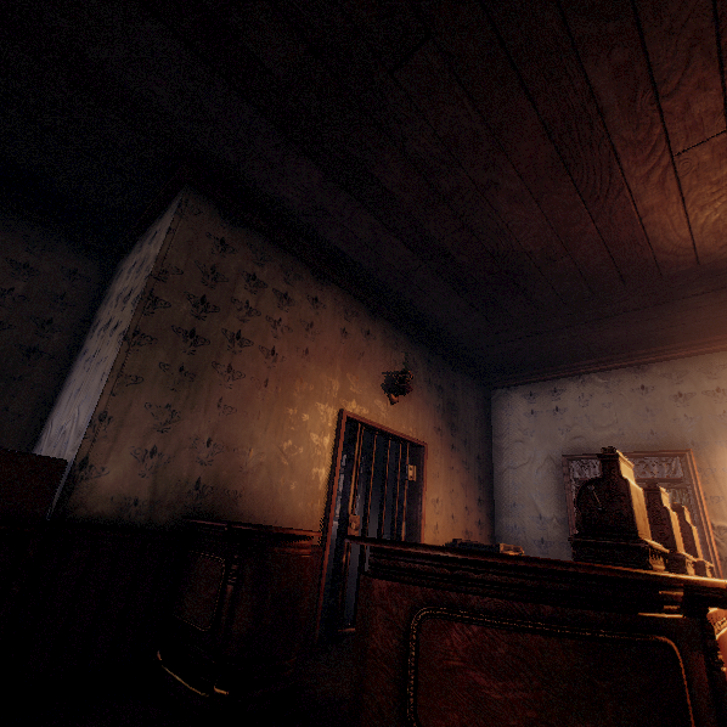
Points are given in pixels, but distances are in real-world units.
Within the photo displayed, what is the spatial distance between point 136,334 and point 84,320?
82.3 inches

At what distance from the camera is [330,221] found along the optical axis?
4075 millimetres

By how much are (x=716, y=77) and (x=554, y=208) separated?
128 centimetres

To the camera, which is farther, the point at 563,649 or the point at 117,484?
the point at 117,484

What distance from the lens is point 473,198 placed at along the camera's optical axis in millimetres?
3615

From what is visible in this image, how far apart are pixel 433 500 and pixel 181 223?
14.6 feet

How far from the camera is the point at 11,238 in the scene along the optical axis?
409 centimetres

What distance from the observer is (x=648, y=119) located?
281 cm

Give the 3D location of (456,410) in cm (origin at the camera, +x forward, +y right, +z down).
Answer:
(630, 150, 75)

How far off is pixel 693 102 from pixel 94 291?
587 cm

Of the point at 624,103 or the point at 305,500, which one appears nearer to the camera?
the point at 624,103

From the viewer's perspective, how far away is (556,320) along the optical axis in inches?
210

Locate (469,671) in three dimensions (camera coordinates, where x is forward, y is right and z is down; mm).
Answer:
(1466, 395, 1142)

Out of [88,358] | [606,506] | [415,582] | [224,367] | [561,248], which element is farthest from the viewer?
[561,248]

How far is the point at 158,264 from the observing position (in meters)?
3.20

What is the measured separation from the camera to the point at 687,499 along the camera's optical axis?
16.1 feet

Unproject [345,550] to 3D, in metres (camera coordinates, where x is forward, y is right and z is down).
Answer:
(4.05, -0.18, 1.92)

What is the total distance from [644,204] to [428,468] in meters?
3.82

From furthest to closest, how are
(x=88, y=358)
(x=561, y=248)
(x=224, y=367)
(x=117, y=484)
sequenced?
(x=561, y=248), (x=88, y=358), (x=224, y=367), (x=117, y=484)

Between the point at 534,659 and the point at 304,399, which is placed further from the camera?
the point at 304,399

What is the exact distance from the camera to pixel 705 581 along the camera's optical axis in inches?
63.7

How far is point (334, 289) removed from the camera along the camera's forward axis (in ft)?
15.5

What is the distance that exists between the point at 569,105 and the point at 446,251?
173 centimetres
